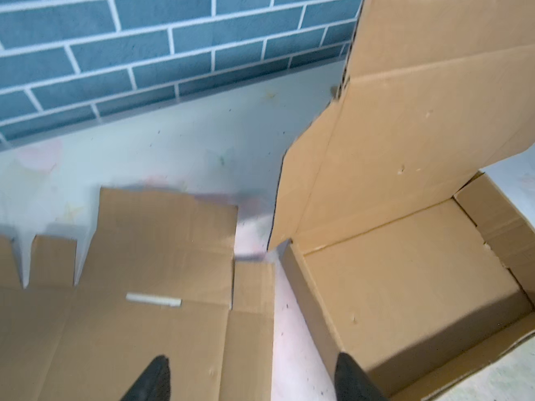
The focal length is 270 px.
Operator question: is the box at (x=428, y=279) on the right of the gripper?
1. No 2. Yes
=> 2
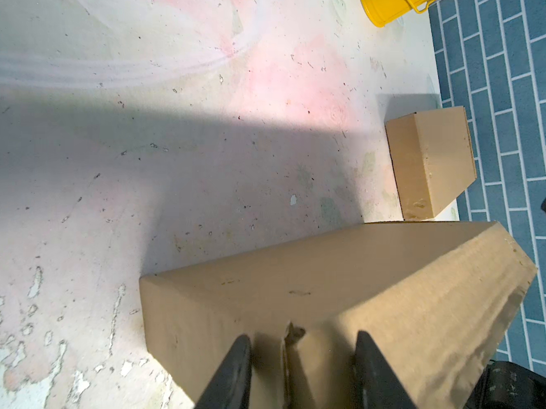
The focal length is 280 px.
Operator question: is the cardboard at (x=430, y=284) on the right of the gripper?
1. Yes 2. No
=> 1
